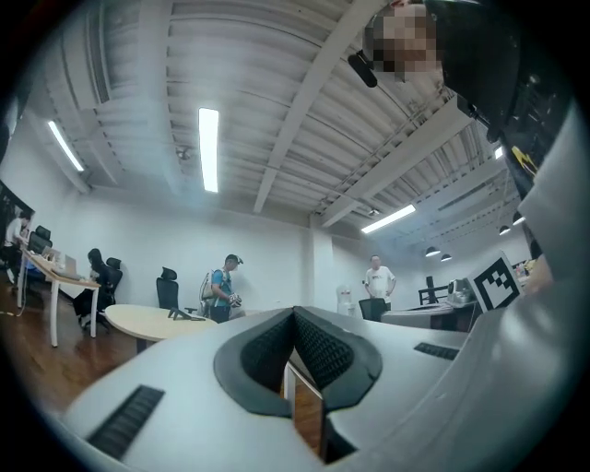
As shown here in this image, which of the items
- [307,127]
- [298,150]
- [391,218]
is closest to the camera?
[307,127]

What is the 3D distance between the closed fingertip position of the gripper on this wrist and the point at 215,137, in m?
1.58

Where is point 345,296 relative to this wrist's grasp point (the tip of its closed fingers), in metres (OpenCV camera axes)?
(1.129, 1.365, 2.812)

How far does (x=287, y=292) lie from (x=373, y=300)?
5.210 ft

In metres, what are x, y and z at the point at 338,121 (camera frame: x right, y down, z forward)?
(0.540, -1.415, 1.407)

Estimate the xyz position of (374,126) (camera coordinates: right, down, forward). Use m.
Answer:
(1.035, -1.410, 1.396)

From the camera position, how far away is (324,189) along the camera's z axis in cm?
261.9

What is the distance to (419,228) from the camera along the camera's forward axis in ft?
12.73

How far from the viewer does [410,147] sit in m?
1.38

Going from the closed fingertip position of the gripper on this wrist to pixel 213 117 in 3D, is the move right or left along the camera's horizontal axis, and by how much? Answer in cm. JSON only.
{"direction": "left", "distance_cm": 71.5}

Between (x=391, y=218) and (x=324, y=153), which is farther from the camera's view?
(x=391, y=218)

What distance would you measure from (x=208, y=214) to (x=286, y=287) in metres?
2.11

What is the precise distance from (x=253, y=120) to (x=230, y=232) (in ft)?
6.38

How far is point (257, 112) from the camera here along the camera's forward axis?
132.4 cm

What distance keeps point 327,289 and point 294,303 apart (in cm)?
75.2

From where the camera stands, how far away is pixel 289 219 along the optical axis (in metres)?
3.18

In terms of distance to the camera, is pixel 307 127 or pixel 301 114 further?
pixel 307 127

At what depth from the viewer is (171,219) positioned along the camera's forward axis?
2102 millimetres

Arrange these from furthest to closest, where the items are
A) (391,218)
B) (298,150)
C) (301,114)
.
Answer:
(391,218)
(298,150)
(301,114)

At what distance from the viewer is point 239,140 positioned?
166.1cm

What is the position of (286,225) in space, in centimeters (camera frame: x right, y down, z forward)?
(-21.0, -20.8, 314.3)

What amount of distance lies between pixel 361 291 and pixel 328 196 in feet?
8.81

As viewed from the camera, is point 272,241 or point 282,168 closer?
point 282,168

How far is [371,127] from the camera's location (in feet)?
4.65

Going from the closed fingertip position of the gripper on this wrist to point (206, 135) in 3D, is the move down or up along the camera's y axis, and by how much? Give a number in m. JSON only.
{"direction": "up", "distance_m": 0.998}

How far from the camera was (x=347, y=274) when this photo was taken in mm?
3360

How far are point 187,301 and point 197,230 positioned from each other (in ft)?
4.23
